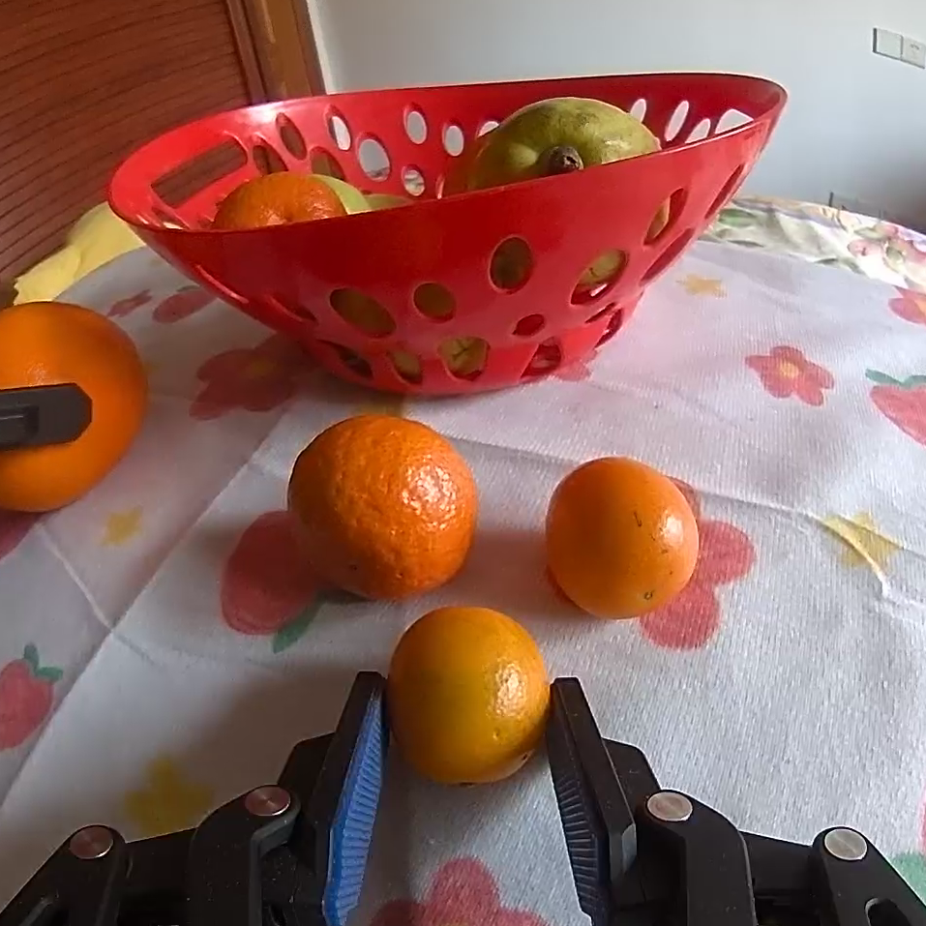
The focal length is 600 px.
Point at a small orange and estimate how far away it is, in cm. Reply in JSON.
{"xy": [470, 695], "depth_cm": 10.4}
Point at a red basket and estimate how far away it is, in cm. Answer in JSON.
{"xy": [443, 283], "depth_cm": 13.2}
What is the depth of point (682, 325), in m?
0.222
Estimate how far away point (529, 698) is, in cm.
10.8
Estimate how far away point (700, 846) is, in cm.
6.7
